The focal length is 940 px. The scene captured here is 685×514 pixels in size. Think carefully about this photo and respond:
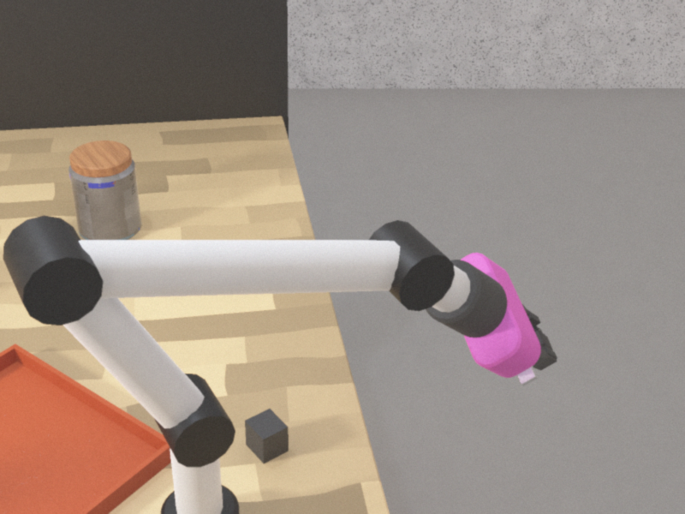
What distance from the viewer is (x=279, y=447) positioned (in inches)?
37.26

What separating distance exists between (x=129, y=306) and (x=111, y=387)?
147 millimetres

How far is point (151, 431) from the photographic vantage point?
0.946 metres

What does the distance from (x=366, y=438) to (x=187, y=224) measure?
0.470m

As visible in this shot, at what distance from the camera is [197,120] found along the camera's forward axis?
5.177 feet

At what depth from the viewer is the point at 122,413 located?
967mm

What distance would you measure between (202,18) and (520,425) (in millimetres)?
1088

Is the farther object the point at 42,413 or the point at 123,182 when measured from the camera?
the point at 123,182

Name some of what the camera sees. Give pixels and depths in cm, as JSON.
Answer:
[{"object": "block", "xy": [266, 435], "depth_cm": 92.8}, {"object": "jar", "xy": [104, 191], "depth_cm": 121.0}]

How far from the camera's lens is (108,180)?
120.5 centimetres

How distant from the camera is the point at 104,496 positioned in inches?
34.46

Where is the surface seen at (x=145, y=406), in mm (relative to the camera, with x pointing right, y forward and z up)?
(-156, 745, -118)

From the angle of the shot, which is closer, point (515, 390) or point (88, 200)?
point (88, 200)

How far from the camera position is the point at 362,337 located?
225.0 cm

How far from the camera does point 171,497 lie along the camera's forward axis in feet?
2.820

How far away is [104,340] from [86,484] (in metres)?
0.292

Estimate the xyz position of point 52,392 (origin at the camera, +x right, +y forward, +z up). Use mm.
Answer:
(-312, 1017, -146)

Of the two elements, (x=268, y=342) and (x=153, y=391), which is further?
(x=268, y=342)
